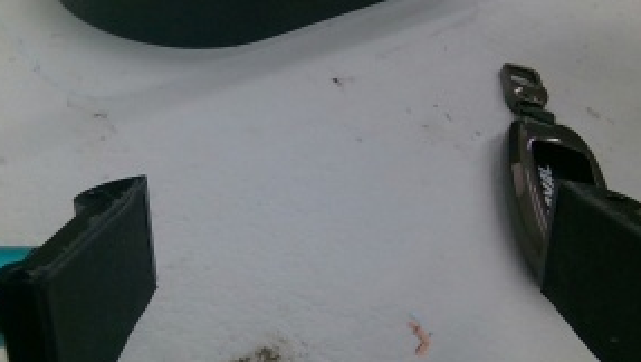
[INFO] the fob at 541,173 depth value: 0.21 metres
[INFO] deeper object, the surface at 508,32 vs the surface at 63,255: The surface at 508,32
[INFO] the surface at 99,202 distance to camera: 0.09 metres
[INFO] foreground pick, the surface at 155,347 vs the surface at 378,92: The surface at 155,347
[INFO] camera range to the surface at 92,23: 0.24 metres
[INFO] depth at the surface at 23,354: 0.06 metres
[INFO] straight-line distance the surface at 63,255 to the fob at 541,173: 0.19 metres
